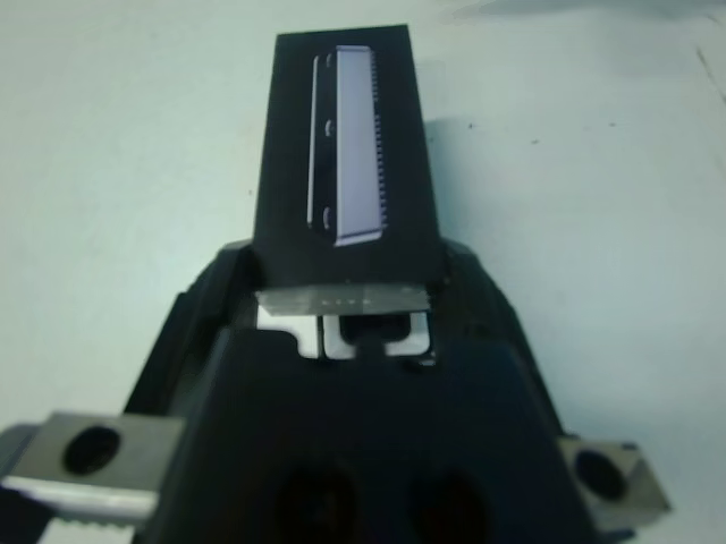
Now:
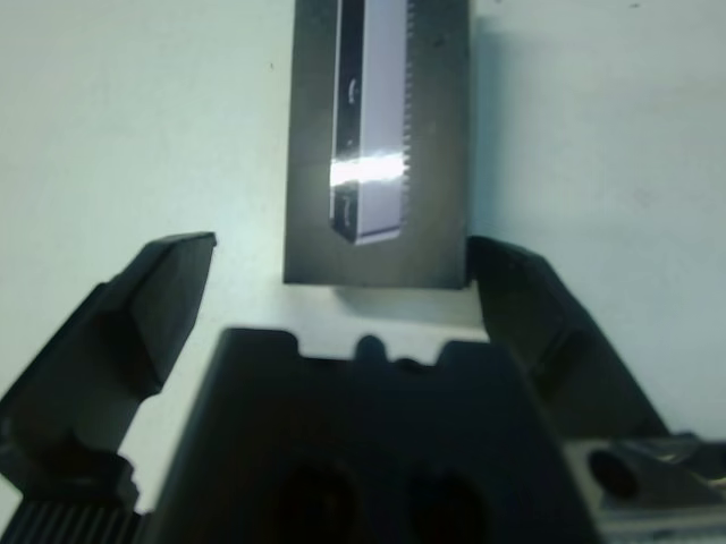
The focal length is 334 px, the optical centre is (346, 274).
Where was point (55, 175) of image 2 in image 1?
[97, 327]
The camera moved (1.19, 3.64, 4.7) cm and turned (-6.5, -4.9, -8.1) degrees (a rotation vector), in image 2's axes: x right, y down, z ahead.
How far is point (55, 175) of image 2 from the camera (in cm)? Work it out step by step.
In image 1: (97, 327)
Lens distortion: small
With the camera's turn undone = (97, 327) rotated by (6.5, 4.9, 8.1) degrees = (138, 256)
Shift in x = 138 - 55 = 83 px
Pixels from centre = 138 - 346 = -208 px
Depth = (focal length · move right - pixels from centre · move ahead) / shift = (334 · 1.19 - (-208) · 4.7) / 83 = (397.46 - (-977.6)) / 83 = 1375.06 / 83 = 16.6 cm
